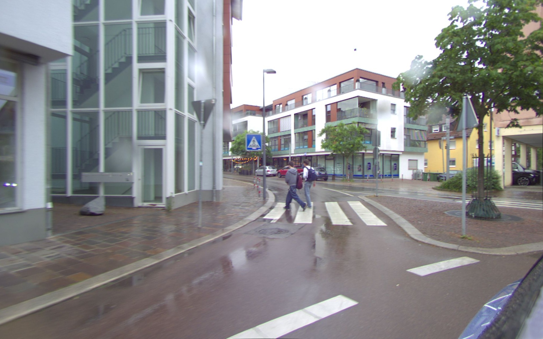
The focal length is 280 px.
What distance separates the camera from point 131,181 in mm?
9563

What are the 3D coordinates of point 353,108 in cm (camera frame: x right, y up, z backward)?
(1001, 650, -3280)

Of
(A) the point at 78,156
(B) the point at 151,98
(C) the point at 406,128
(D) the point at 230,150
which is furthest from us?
(D) the point at 230,150

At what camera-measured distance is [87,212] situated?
8029 mm

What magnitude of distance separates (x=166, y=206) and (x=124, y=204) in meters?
1.51

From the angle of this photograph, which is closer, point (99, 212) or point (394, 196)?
point (99, 212)

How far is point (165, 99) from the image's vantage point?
381 inches

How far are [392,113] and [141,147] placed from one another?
3221 cm

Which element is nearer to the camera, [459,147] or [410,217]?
[410,217]

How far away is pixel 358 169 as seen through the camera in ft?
112

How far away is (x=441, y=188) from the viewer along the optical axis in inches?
697

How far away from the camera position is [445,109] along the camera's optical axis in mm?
8083

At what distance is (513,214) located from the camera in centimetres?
829

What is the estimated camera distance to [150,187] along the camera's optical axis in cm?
1109

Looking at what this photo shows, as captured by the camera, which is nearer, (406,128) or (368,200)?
(368,200)

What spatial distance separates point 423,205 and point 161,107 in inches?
392

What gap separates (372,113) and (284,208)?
26386 millimetres

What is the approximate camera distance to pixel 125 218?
779 centimetres

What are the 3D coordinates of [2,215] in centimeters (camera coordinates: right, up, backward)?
(-476, -84, -502)

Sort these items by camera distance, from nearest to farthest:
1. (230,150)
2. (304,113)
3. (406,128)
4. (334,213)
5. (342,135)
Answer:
1. (334,213)
2. (342,135)
3. (406,128)
4. (304,113)
5. (230,150)

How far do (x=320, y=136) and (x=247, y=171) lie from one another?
13272 mm

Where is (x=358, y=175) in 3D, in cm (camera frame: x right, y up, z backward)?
(1081, -101, -3363)

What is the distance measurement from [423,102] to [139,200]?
389 inches
